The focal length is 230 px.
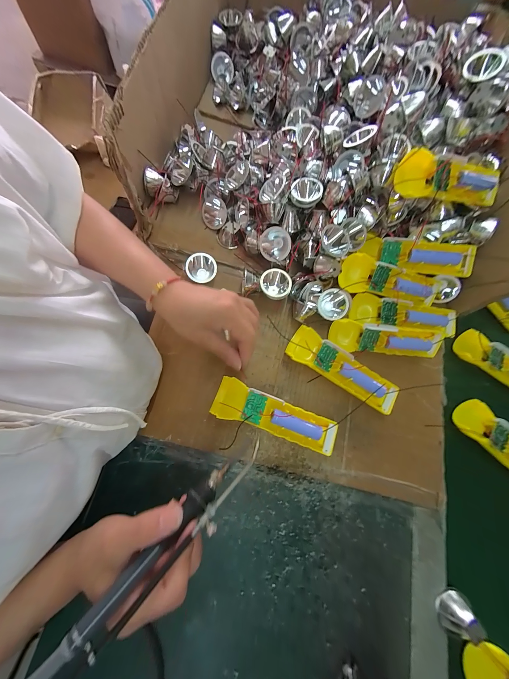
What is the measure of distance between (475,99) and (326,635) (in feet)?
2.11

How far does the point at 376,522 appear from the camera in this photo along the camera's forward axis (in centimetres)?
28.4

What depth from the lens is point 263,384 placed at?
1.066 feet

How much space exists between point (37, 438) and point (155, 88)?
42.4 centimetres

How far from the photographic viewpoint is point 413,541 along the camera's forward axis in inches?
10.82

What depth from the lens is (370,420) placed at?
1.033 ft

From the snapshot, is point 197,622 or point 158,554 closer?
point 158,554

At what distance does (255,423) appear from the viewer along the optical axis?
286 millimetres

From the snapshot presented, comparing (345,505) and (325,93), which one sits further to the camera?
(325,93)

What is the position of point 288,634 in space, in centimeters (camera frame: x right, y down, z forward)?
(3.6, 31.2, 24.5)

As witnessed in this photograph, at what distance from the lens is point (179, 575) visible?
17.2cm

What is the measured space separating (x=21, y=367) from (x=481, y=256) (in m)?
0.47

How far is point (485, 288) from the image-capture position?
0.30m

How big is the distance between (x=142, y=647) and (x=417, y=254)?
595 millimetres

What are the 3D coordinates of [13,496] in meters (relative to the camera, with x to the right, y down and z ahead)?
(-0.165, 0.108, 0.159)

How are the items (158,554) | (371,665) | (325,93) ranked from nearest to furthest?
(158,554), (371,665), (325,93)

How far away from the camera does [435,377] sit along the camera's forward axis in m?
0.34

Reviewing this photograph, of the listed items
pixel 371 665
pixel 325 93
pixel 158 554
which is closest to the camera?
pixel 158 554

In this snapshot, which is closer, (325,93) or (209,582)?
(209,582)

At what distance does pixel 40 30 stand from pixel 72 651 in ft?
5.61

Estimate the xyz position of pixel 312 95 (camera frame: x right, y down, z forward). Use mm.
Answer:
(92, -388, 370)

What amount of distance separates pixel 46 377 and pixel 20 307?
5.2 cm

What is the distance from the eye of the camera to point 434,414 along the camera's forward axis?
31.6 centimetres
